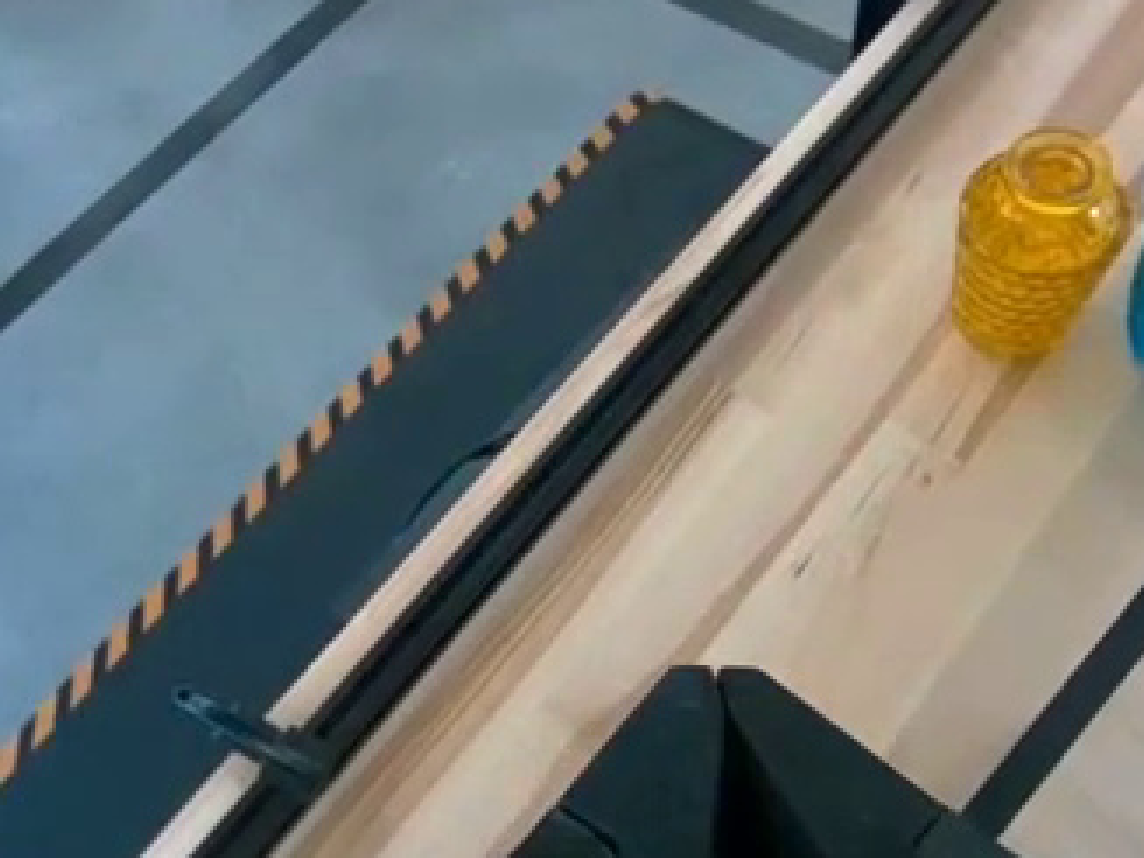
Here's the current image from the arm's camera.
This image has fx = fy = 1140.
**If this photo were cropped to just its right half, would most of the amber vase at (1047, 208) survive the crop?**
Yes

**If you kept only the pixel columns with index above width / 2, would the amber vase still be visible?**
Yes

